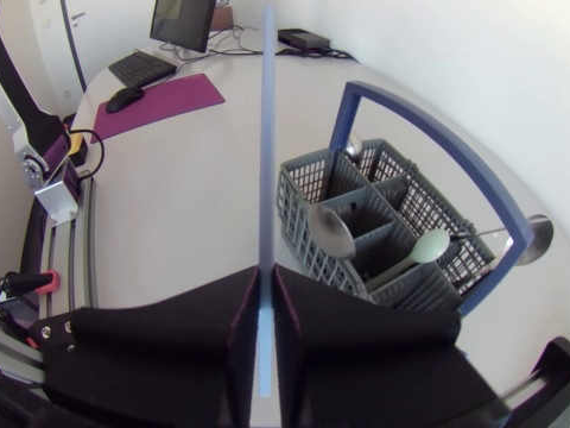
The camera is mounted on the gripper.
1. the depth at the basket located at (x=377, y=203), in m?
~0.260m
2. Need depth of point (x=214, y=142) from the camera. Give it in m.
~0.502m
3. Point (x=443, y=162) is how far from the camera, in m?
~0.500m
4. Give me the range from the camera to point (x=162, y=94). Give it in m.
~0.650m
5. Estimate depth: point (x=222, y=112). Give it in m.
~0.580m
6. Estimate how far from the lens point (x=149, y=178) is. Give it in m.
~0.430m
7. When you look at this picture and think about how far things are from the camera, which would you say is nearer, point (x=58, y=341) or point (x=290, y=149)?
point (x=58, y=341)
